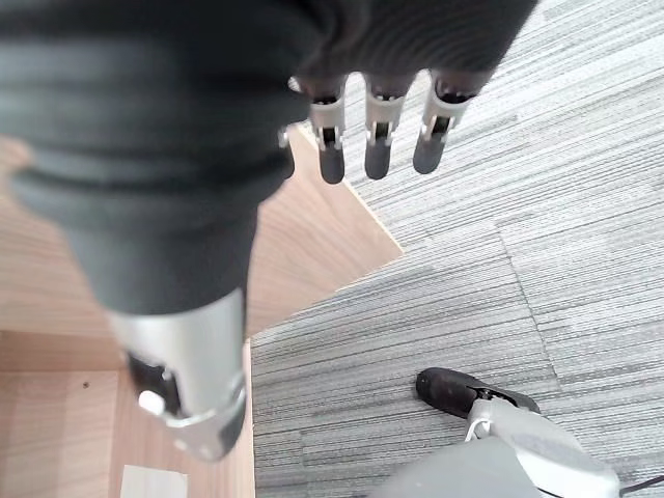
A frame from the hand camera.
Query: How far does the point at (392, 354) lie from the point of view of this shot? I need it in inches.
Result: 27.2
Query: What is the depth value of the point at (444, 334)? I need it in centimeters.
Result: 66.2
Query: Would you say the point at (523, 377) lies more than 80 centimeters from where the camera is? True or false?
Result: false
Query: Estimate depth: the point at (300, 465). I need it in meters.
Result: 0.693
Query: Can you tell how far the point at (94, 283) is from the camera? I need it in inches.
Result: 2.7
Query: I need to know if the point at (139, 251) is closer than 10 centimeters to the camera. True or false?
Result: true
